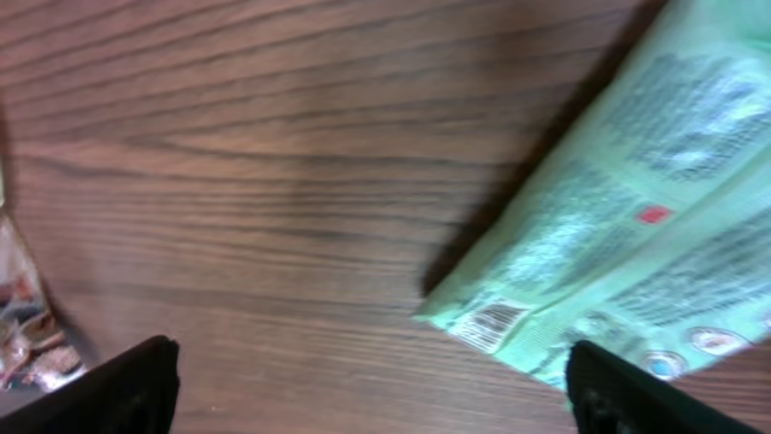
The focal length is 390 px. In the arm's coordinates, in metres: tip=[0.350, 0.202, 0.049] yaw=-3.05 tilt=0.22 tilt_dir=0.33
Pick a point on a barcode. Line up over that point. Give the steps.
Barcode: pixel (483, 326)
Where the gripper would land: (414, 244)
Gap right in the image ≈ 0.027 m
Gap up in the image ≈ -0.024 m
Image right, in the arm's axes = (cos(yaw), sin(yaw)) = (cos(-3.05), sin(-3.05)) = (-0.996, -0.091)
Image up, in the arm's axes = (-sin(yaw), cos(yaw)) = (0.091, -0.996)
Move = gap right × image right + gap up × image up = 0.027 × (-0.996, -0.091) + (-0.024) × (0.091, -0.996) = (-0.029, 0.021) m
New position = tip + move = (0.350, 0.202) + (-0.029, 0.021) = (0.321, 0.223) m
Length of the move = √((-0.029)² + 0.021²) = 0.036 m
Lined up to begin with (within 0.02 m)? 0.036 ≥ 0.02, so no
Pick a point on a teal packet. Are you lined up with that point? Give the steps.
Teal packet: pixel (619, 261)
Where the gripper would land: (414, 244)
Gap right in the image ≈ 0.061 m
Gap up in the image ≈ 0.011 m, after correcting for the viewing angle (in raw pixels, the point is below the landing spot)
Image right, in the arm's axes = (cos(yaw), sin(yaw)) = (cos(-3.05), sin(-3.05)) = (-0.996, -0.091)
Image up, in the arm's axes = (-sin(yaw), cos(yaw)) = (0.091, -0.996)
Move = gap right × image right + gap up × image up = 0.061 × (-0.996, -0.091) + 0.011 × (0.091, -0.996) = (-0.060, -0.017) m
New position = tip + move = (0.350, 0.202) + (-0.060, -0.017) = (0.290, 0.185) m
Length of the move = √((-0.060)² + (-0.017)²) = 0.062 m
Lined up (within 0.02 m)? 0.062 ≥ 0.02, so no
